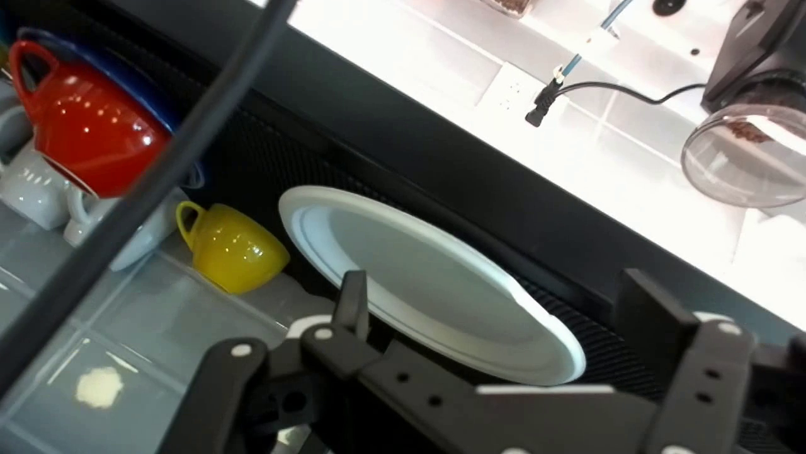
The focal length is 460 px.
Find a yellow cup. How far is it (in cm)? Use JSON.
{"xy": [239, 252], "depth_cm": 43.6}
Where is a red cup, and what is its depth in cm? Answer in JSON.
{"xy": [95, 133], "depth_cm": 28.2}
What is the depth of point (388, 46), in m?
0.715
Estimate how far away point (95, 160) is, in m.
0.288
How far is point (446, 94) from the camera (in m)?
0.701
